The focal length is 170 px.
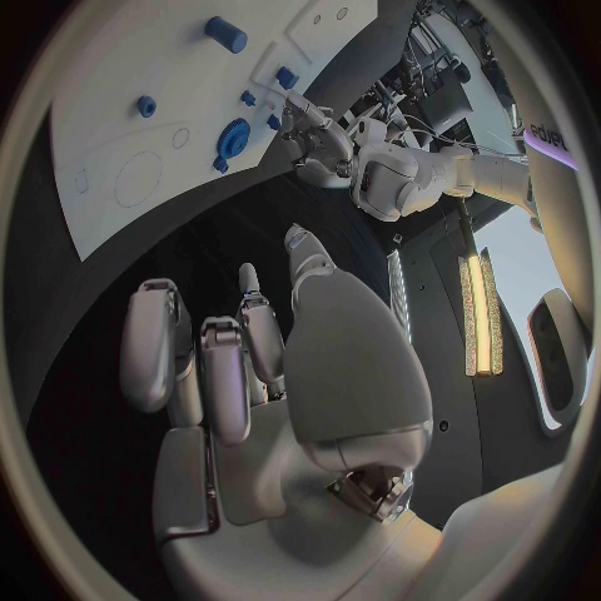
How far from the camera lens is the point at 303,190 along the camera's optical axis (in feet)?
4.668

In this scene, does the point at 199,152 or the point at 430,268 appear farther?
the point at 430,268

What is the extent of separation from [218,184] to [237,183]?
0.081m

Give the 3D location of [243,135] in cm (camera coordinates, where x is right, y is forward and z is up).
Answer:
(-8.2, 20.9, 20.5)

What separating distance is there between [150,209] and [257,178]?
35.1 centimetres

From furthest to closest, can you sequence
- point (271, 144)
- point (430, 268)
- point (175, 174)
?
1. point (430, 268)
2. point (271, 144)
3. point (175, 174)

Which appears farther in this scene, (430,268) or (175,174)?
(430,268)

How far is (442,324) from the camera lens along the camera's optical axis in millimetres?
1281

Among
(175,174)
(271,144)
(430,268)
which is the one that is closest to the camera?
(175,174)

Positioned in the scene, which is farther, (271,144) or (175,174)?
(271,144)

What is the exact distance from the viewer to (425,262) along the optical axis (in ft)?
6.193

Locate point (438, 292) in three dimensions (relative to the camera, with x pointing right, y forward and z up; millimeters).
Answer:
(1599, 1494, 70)

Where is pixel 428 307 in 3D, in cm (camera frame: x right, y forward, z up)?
(145.6, 151.7, -6.3)

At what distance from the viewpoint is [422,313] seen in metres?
1.549

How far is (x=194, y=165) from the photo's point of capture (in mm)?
194

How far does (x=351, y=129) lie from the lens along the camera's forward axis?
116.9 centimetres

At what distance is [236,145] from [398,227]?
113.50 inches

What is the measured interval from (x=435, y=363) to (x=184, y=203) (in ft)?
5.921

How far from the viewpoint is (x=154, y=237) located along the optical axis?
23.1 cm

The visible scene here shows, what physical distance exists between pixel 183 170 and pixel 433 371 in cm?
178.4

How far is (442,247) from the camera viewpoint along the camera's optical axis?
1.733 meters

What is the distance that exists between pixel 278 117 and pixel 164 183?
23.5cm

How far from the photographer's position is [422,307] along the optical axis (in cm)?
158.7
